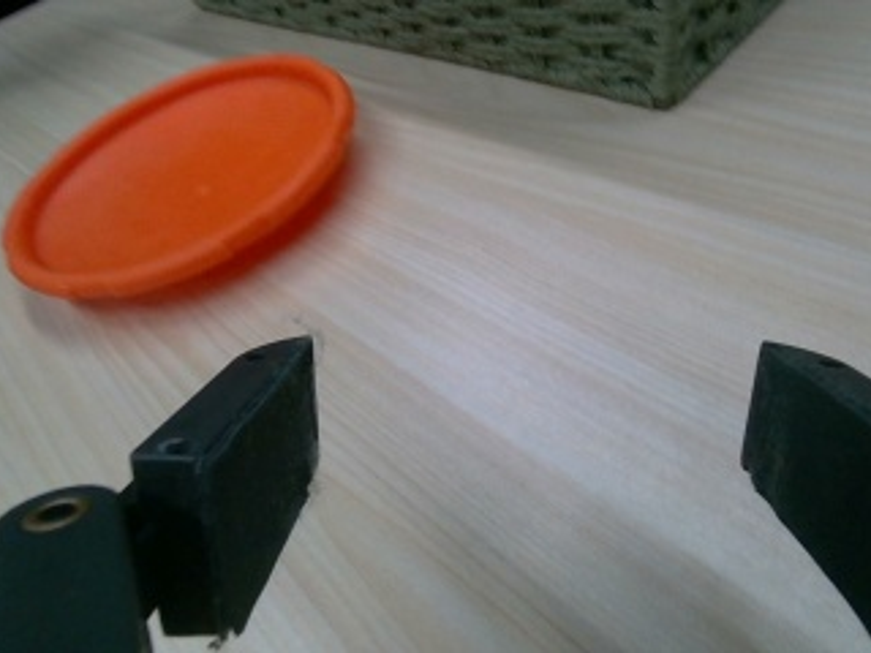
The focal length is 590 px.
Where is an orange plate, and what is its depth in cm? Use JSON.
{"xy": [200, 167], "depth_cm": 26.5}
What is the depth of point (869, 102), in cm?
20.5
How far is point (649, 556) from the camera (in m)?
0.128
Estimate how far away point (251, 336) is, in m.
0.198
